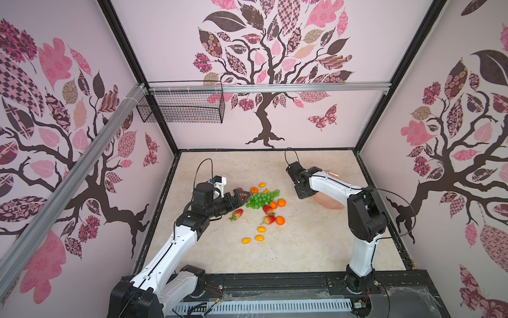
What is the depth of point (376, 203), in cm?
52.7
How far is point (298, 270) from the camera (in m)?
0.799
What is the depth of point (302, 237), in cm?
88.5
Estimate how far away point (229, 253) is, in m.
0.845
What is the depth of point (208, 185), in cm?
64.0
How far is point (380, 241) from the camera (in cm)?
87.4
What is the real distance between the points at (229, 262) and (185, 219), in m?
0.360
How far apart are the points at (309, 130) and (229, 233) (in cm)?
75.4
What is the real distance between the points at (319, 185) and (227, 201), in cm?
33.1
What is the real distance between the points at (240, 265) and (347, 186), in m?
0.550
